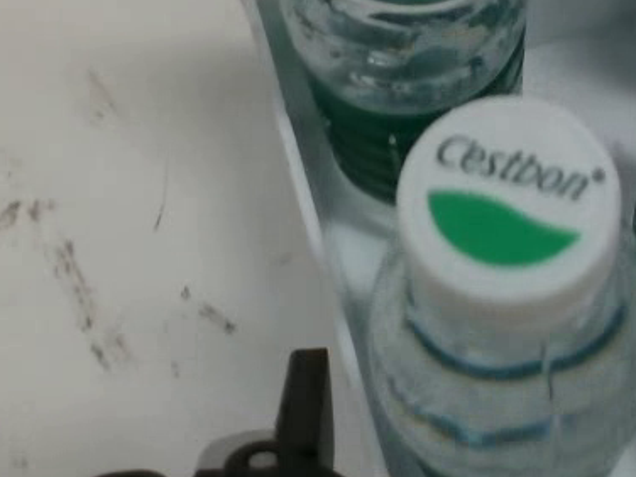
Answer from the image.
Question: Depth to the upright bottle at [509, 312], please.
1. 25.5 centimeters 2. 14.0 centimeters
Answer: 2. 14.0 centimeters

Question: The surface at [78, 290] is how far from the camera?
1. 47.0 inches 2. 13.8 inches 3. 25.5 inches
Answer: 2. 13.8 inches

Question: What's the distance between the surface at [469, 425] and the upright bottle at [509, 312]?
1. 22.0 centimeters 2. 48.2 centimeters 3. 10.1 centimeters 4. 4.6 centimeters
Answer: 4. 4.6 centimeters

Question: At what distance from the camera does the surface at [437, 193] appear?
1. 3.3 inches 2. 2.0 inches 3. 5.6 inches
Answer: 3. 5.6 inches

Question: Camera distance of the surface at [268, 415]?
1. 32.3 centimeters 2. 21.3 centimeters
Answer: 1. 32.3 centimeters

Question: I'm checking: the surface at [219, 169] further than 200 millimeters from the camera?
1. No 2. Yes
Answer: 2. Yes

